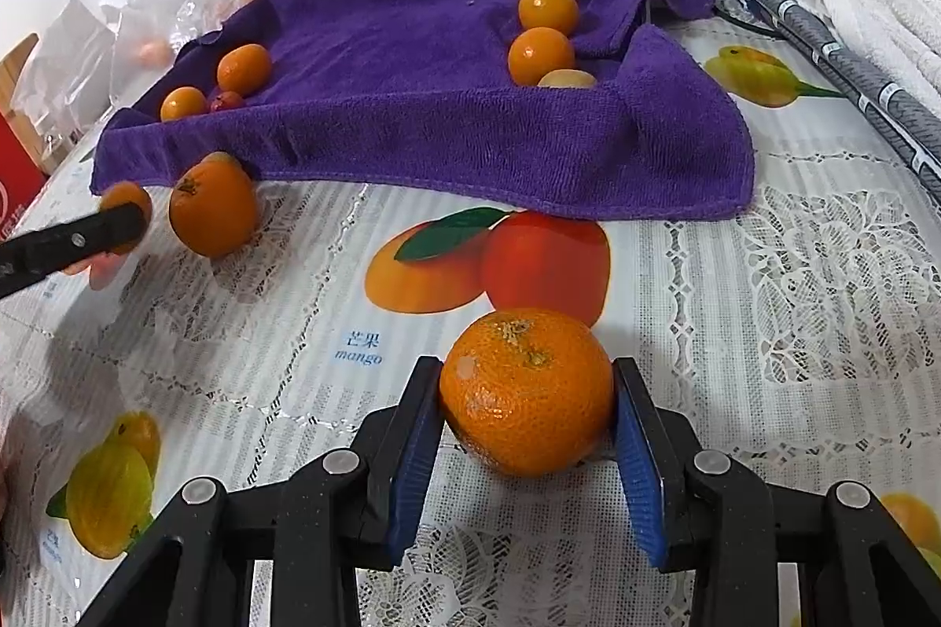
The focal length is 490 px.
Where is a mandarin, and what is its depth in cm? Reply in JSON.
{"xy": [527, 377], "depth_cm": 9.6}
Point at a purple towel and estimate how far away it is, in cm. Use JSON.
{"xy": [369, 97], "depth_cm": 17.5}
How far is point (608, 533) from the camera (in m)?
0.101
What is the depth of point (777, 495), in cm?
6.8
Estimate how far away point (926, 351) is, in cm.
11.1
